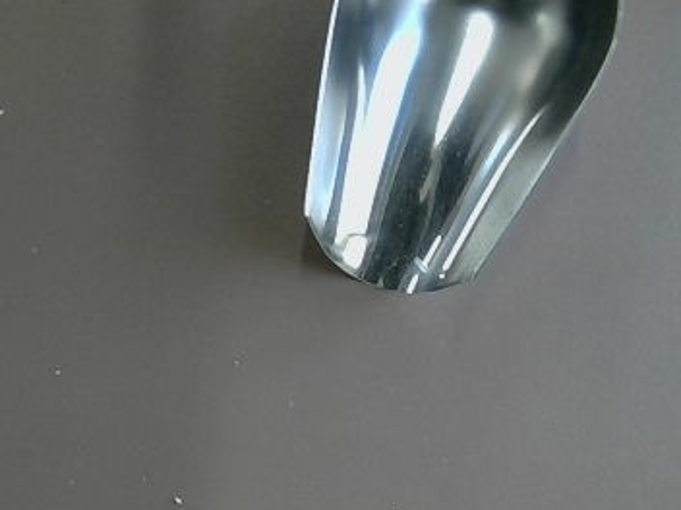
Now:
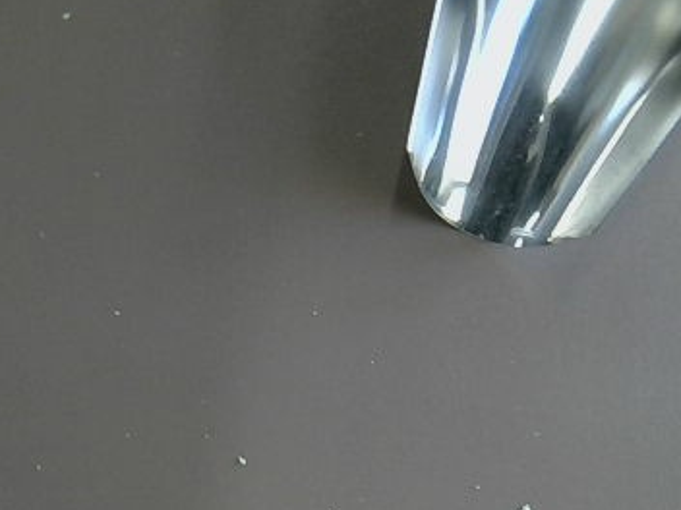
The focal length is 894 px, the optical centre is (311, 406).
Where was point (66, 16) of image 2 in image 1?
[0, 112]
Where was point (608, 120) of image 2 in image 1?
[484, 171]
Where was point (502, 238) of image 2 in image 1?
[398, 285]
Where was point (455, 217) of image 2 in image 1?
[354, 266]
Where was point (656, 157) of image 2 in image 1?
[535, 204]
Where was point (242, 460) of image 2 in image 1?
[178, 500]
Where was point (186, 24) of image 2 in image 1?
[107, 112]
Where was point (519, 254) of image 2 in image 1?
[415, 299]
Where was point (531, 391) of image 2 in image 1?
[438, 420]
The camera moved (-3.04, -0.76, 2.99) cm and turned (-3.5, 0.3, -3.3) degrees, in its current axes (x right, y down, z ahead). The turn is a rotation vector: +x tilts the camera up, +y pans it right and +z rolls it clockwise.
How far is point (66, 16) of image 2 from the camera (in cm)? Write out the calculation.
Match in image 1: (0, 112)
Lens distortion: small
With the camera's turn undone = (0, 112) rotated by (3.5, -0.3, 3.3) degrees = (7, 31)
Parallax in x = 7 − 66 = -59 px
Pixels from centre = 7 − 311 = -304 px
Depth = (focal length × move right − pixels from centre × move ahead) / parallax = (894 × (-3.04) − (-304) × 2.99) / (-59) = (-2717.76 − (-908.96)) / (-59) = -1808.8 / (-59) = 30.7 cm
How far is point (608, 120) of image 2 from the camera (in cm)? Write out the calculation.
Match in image 1: (484, 171)
Lens distortion: small
With the camera's turn undone = (484, 171) rotated by (3.5, -0.3, 3.3) degrees = (497, 122)
Parallax in x = 497 − 608 = -111 px
Pixels from centre = 497 − 311 = 186 px
Depth = (focal length × move right − pixels from centre × move ahead) / parallax = (894 × (-3.04) − 186 × 2.99) / (-111) = (-2717.76 − 556.14) / (-111) = -3273.9 / (-111) = 29.5 cm
